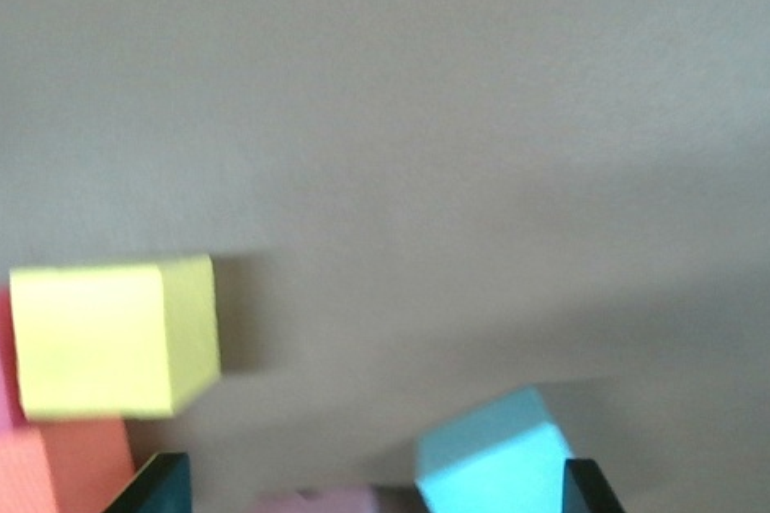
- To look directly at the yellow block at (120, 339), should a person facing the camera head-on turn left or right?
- right
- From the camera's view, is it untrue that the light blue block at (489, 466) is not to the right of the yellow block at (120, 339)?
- yes
